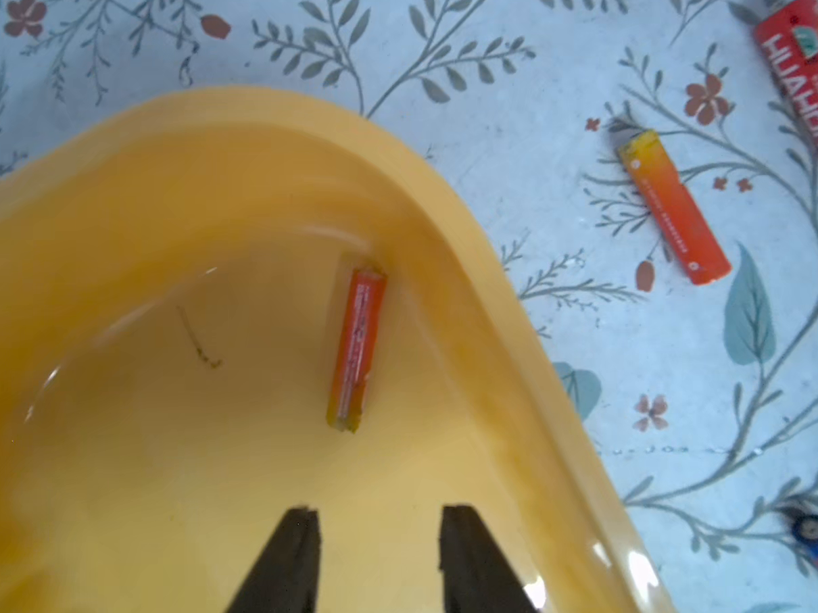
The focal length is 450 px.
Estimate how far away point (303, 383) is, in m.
0.13
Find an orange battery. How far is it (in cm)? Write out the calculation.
Position in the image: (654, 174)
Edges: (634, 138), (713, 280)
Size in the image = √((713 - 634)² + (280 - 138)²) = 162 px
Physical size ≈ 4.4 cm
Depth = focal length × physical size / size in the image = 450 × 4.4 / 162 = 12.2 cm
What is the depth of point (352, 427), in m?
0.13
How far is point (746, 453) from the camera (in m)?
0.13
